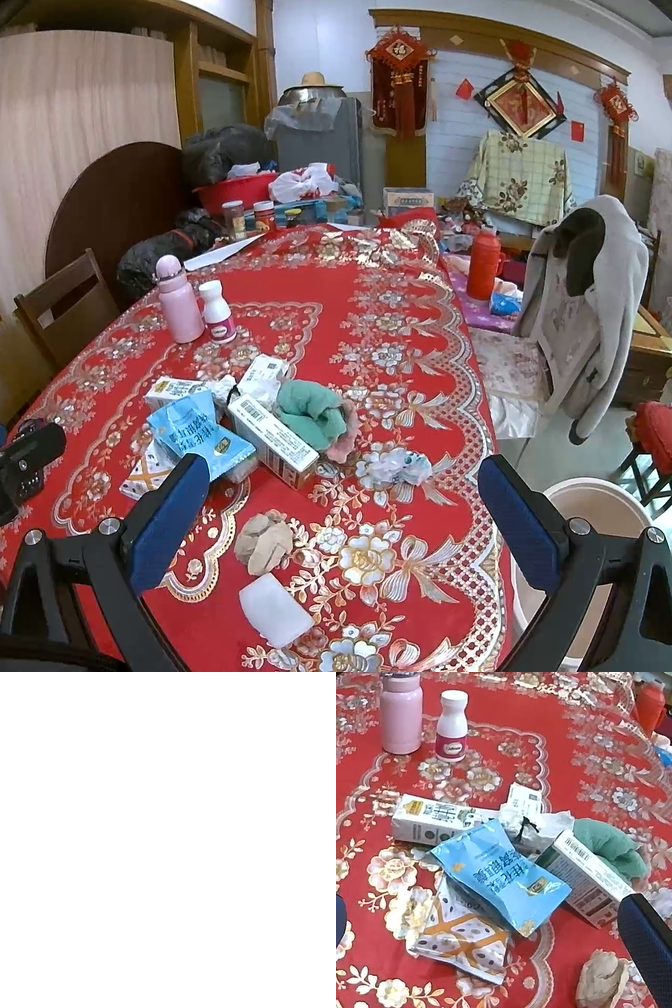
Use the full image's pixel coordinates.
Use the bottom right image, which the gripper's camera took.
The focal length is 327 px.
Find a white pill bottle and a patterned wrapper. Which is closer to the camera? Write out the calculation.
White pill bottle: pixel (453, 727), depth ~ 48.0 cm
Patterned wrapper: pixel (461, 936), depth ~ 25.3 cm
Depths: 25.3 < 48.0
Closer: patterned wrapper
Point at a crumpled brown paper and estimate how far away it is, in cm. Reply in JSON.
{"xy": [598, 986], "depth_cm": 22.9}
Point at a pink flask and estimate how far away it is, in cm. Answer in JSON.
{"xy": [401, 704], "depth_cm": 45.8}
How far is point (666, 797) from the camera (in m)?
0.53
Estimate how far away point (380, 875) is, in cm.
33.7
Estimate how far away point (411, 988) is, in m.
0.25
